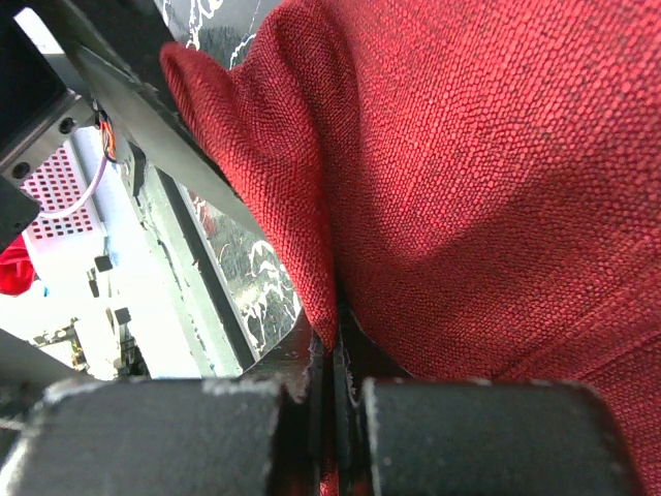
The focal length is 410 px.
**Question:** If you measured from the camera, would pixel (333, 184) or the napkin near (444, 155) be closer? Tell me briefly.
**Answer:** I'd say the napkin near (444, 155).

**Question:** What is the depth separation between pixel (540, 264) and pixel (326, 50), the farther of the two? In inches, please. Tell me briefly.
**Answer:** 1.1 inches, approximately.

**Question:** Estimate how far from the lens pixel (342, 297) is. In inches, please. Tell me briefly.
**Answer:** Depth: 5.0 inches.

